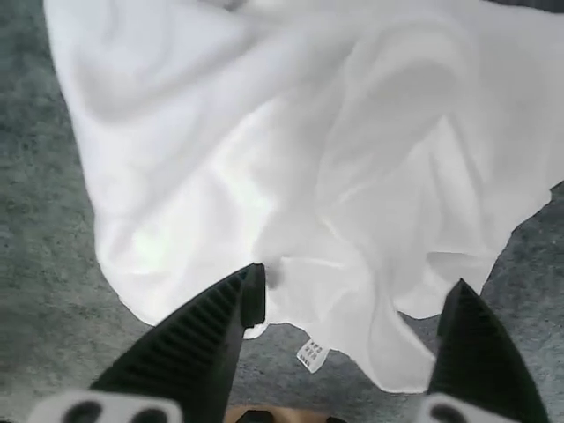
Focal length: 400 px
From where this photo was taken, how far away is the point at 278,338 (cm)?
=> about 21.6 cm
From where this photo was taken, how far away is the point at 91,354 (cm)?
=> about 22.5 cm
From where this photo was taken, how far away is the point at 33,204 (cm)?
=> about 17.6 cm
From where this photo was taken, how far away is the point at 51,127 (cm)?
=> about 15.8 cm
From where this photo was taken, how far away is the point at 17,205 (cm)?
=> about 17.7 cm
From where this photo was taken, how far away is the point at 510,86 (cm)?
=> about 14.5 cm
